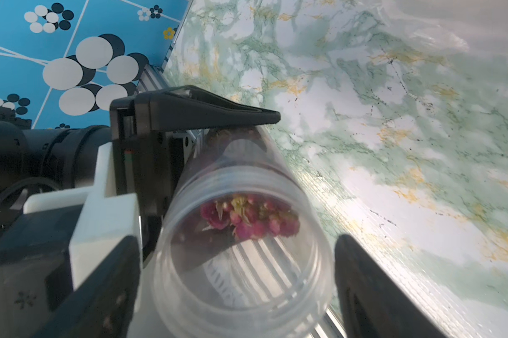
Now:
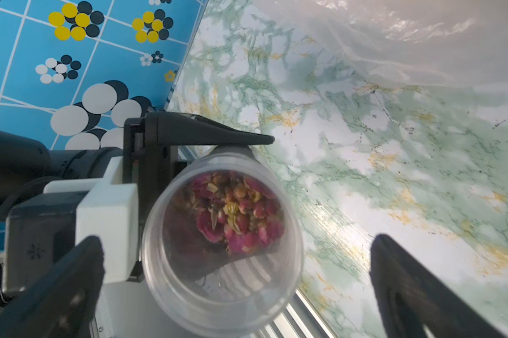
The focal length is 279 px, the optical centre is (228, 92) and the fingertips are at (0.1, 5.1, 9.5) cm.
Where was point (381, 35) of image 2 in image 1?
out of view
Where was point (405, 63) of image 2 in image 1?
[470, 24]
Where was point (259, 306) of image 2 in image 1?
[281, 320]
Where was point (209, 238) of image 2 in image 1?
[215, 227]
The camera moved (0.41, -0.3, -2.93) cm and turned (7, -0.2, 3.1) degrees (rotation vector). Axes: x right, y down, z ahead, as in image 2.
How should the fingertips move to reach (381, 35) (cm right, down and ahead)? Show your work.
Same point in image 1: out of view, so can't triangulate
Estimated depth ≈ 13.8 cm
Right of the camera = (x - centre x) × depth / focal length = (381 - 228) × 13.8 / 279 = 7.6 cm
Down from the camera = (y - centre y) × depth / focal length = (35 - 92) × 13.8 / 279 = -2.8 cm
Offset = (right, down, depth) - fingertips = (7.6, -2.8, 13.8) - (0.1, 5.1, 9.5) = (7.5, -7.9, 4.3) cm
Between the fingers? no
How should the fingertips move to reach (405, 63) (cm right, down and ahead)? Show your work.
Same point in image 1: (470, 24)
Lens distortion: small
With the camera's turn undone = (470, 24) rotated by (-7, 0.2, -3.1) degrees = (463, 46)
Disparity in x = 463 - 405 = 58 px
Pixels from centre = 463 - 228 = 235 px
Depth = (focal length × move right - pixels from centre × move ahead) / disparity = (279 × 0.41 - 235 × (-2.93)) / 58 = (114.39 - (-688.55)) / 58 = 802.94 / 58 = 13.8 cm
Right of the camera = (x - centre x) × depth / focal length = (405 - 228) × 13.8 / 279 = 8.8 cm
Down from the camera = (y - centre y) × depth / focal length = (63 - 92) × 13.8 / 279 = -1.4 cm
Offset = (right, down, depth) - fingertips = (8.8, -1.4, 13.8) - (0.1, 5.1, 9.5) = (8.7, -6.5, 4.3) cm
Between the fingers? no
